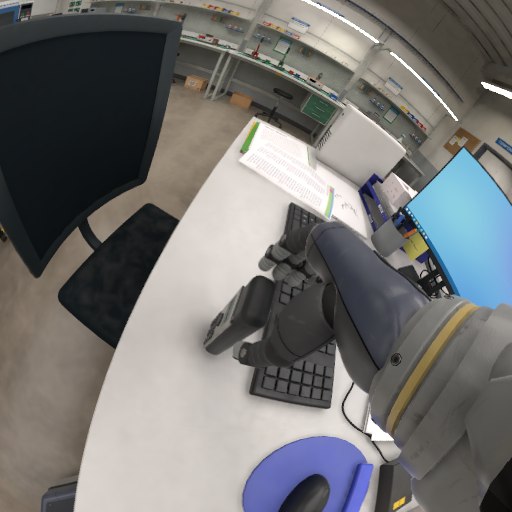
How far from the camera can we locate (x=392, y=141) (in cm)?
68.3

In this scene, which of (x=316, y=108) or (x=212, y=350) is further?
(x=316, y=108)

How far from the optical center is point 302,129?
3.55 metres

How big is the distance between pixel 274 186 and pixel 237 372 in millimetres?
455

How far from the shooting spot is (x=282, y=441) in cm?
23.4

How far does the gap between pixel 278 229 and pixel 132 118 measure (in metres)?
0.44

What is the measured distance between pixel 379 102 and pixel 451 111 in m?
1.30

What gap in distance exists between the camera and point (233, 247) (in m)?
0.39

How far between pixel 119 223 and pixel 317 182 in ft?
3.54

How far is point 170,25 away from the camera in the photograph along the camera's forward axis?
0.27 metres

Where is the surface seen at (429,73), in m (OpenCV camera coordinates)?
(2.970, -3.124, 2.056)

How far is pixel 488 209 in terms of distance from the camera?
365 mm

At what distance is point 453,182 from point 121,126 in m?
0.90

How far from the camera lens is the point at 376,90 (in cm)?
266.7

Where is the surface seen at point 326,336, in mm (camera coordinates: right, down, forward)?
(32, 37, 94)

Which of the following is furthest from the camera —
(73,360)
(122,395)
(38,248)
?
(73,360)

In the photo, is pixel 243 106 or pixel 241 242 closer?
pixel 241 242

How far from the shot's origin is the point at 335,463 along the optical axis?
22.7 cm

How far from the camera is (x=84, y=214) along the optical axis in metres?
0.47

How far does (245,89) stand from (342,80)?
1.67 metres

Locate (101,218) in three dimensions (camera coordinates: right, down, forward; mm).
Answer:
(-899, -218, 1074)

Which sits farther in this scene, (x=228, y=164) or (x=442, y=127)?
(x=442, y=127)

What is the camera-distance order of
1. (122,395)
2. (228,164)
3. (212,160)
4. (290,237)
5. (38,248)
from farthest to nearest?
(212,160), (228,164), (38,248), (122,395), (290,237)
